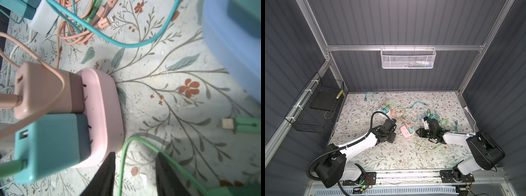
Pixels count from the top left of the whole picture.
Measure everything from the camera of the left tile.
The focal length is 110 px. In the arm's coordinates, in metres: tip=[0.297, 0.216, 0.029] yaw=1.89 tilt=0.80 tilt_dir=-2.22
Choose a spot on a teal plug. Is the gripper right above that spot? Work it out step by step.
Teal plug: pixel (52, 146)
Spot straight below the gripper: (143, 151)
Gap right in the image ≈ -0.041 m
Gap up in the image ≈ 0.014 m
Image right, in the arm's axes = (cos(yaw), sin(yaw)) = (cos(1.89), sin(1.89)) = (-0.314, 0.949)
Image up, in the arm's axes = (-sin(yaw), cos(yaw)) = (-0.949, -0.314)
Move = gap right × image right + gap up × image up = -0.041 × (-0.314, 0.949) + 0.014 × (-0.949, -0.314) = (0.000, -0.043) m
Target = tip + move = (0.297, 0.216) + (0.000, -0.043) = (0.297, 0.173) m
Distance to move = √(0.000² + (-0.043)²) = 0.043 m
Lined up (within 0.02 m)? 0.043 ≥ 0.02, so no
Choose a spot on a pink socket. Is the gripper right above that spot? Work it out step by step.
Pink socket: pixel (103, 108)
Spot straight below the gripper: (143, 151)
Gap right in the image ≈ -0.028 m
Gap up in the image ≈ 0.040 m
Image right, in the arm's axes = (cos(yaw), sin(yaw)) = (cos(1.89), sin(1.89)) = (-0.314, 0.949)
Image up, in the arm's axes = (-sin(yaw), cos(yaw)) = (-0.949, -0.314)
Move = gap right × image right + gap up × image up = -0.028 × (-0.314, 0.949) + 0.040 × (-0.949, -0.314) = (-0.029, -0.039) m
Target = tip + move = (0.297, 0.216) + (-0.029, -0.039) = (0.268, 0.177) m
Distance to move = √((-0.029)² + (-0.039)²) = 0.049 m
Lined up (within 0.02 m)? 0.049 ≥ 0.02, so no
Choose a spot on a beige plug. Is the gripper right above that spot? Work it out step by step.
Beige plug: pixel (44, 90)
Spot straight below the gripper: (143, 151)
Gap right in the image ≈ -0.054 m
Gap up in the image ≈ 0.053 m
Image right, in the arm's axes = (cos(yaw), sin(yaw)) = (cos(1.89), sin(1.89)) = (-0.314, 0.949)
Image up, in the arm's axes = (-sin(yaw), cos(yaw)) = (-0.949, -0.314)
Move = gap right × image right + gap up × image up = -0.054 × (-0.314, 0.949) + 0.053 × (-0.949, -0.314) = (-0.033, -0.068) m
Target = tip + move = (0.297, 0.216) + (-0.033, -0.068) = (0.264, 0.148) m
Distance to move = √((-0.033)² + (-0.068)²) = 0.076 m
Lined up (within 0.02 m)? 0.076 ≥ 0.02, so no
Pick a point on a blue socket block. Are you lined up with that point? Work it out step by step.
Blue socket block: pixel (256, 59)
Spot straight below the gripper: (143, 151)
Gap right in the image ≈ 0.079 m
Gap up in the image ≈ 0.059 m
Image right, in the arm's axes = (cos(yaw), sin(yaw)) = (cos(1.89), sin(1.89)) = (-0.314, 0.949)
Image up, in the arm's axes = (-sin(yaw), cos(yaw)) = (-0.949, -0.314)
Move = gap right × image right + gap up × image up = 0.079 × (-0.314, 0.949) + 0.059 × (-0.949, -0.314) = (-0.081, 0.056) m
Target = tip + move = (0.297, 0.216) + (-0.081, 0.056) = (0.216, 0.272) m
Distance to move = √((-0.081)² + 0.056²) = 0.098 m
Lined up (within 0.02 m)? 0.098 ≥ 0.02, so no
